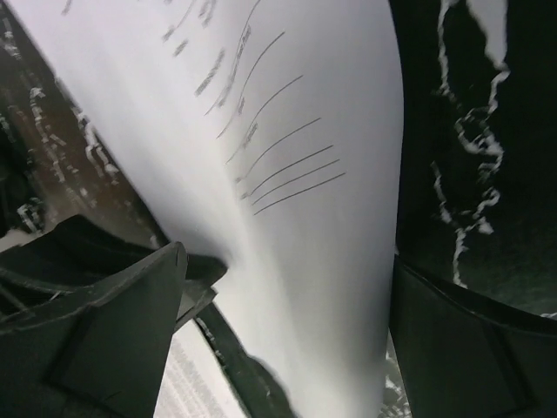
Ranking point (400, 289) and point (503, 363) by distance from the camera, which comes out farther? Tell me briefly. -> Point (400, 289) is further.
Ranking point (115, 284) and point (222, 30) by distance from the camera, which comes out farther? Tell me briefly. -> Point (222, 30) is further.
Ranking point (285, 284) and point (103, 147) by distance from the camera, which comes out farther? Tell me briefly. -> Point (103, 147) is further.
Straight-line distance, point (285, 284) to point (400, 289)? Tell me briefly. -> Best guess: 7.8cm.
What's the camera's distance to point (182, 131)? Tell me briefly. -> The depth is 18.8cm.
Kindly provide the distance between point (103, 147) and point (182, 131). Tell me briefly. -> Best guess: 8.3cm.
